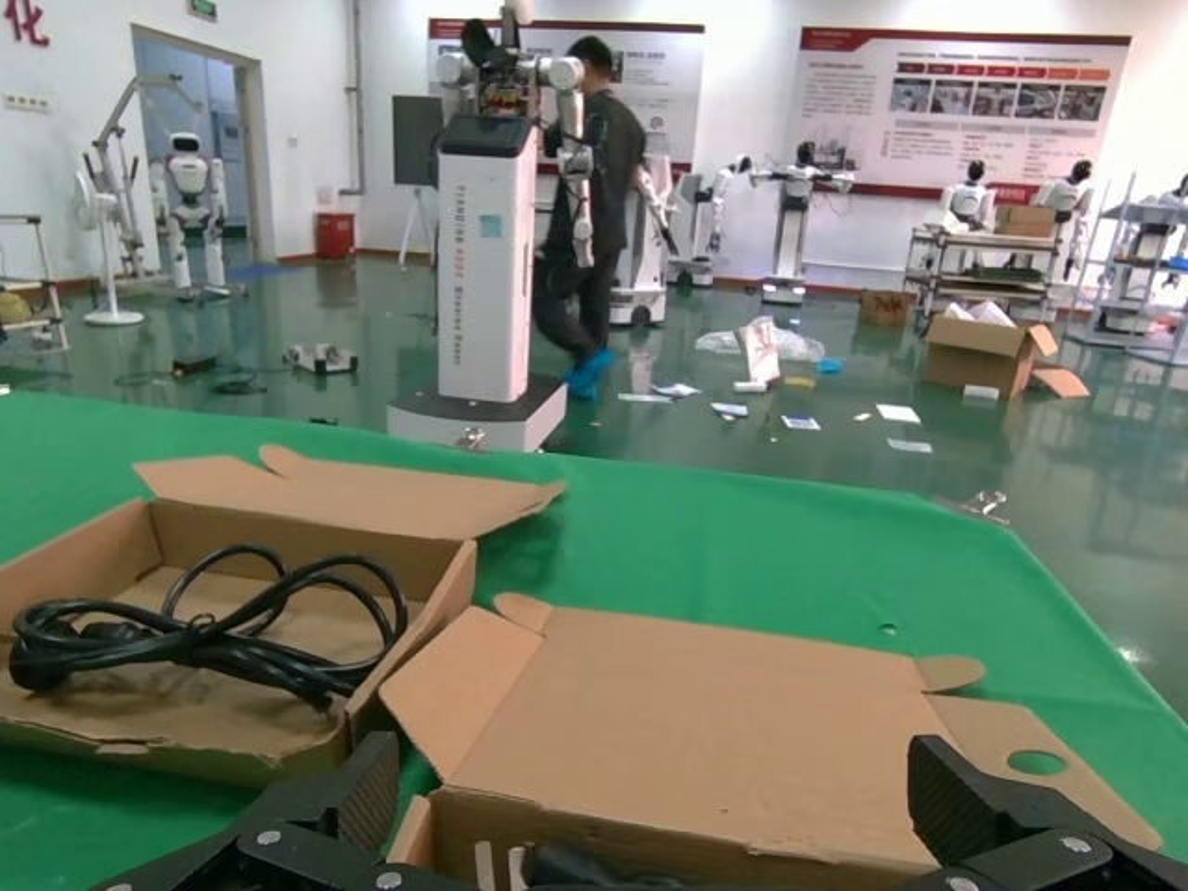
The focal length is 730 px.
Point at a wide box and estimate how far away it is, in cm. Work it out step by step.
Pixel: (971, 353)
Edge pixels: (1004, 398), (1011, 328)
Span in pixels = sqrt((1011 - 1004)^2 + (398 - 328)^2) = 70 px
Actual span: about 41.0 cm
Depth = focal length * actual span / span in pixels = 730 * 41.0 / 70 = 427.6 cm
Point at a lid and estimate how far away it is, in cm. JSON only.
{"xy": [353, 496], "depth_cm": 63.9}
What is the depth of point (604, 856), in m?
0.280
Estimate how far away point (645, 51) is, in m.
6.233
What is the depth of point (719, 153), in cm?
642.7
